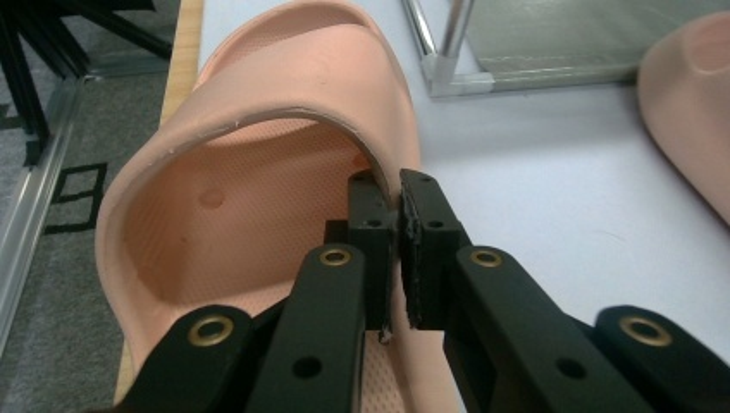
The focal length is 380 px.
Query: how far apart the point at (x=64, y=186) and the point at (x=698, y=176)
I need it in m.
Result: roughly 1.268m
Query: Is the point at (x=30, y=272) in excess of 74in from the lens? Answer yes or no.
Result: no
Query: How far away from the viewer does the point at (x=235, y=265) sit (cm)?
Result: roughly 12.4cm
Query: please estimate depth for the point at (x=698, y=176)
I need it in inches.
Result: roughly 7.0in
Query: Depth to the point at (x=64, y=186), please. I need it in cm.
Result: roughly 99.6cm
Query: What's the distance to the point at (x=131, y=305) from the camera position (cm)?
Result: roughly 10.2cm
